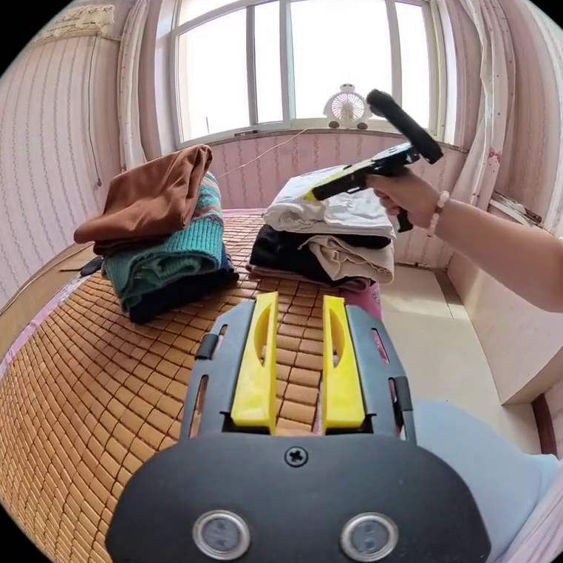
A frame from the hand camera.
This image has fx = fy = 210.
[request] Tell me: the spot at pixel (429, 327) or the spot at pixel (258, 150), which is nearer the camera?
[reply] The spot at pixel (429, 327).
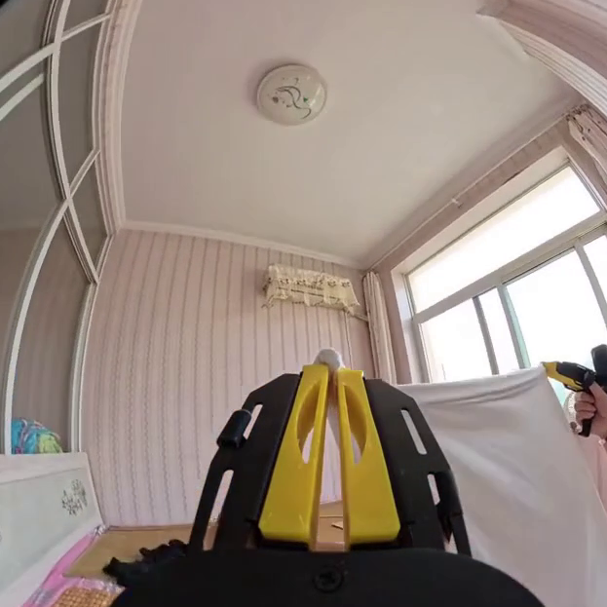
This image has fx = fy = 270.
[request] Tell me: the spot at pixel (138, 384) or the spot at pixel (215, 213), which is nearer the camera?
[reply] The spot at pixel (138, 384).
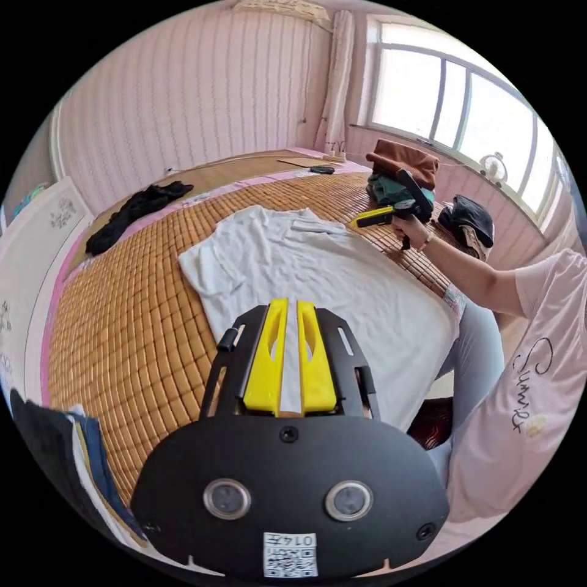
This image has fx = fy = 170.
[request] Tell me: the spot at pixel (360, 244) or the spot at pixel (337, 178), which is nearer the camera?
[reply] The spot at pixel (360, 244).
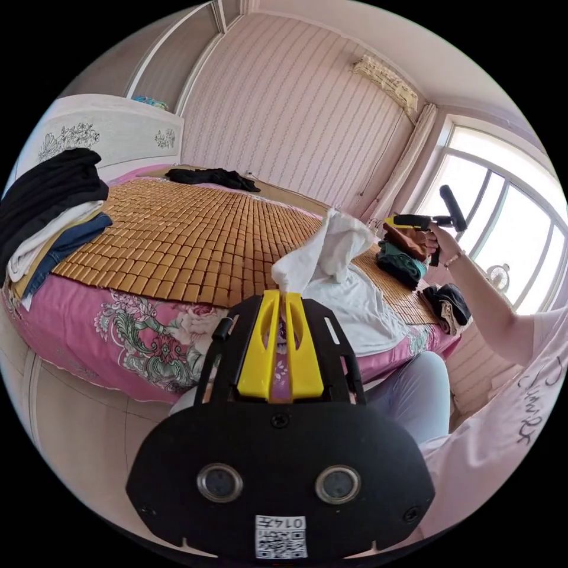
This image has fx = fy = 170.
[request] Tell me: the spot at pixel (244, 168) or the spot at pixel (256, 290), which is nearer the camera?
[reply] The spot at pixel (256, 290).
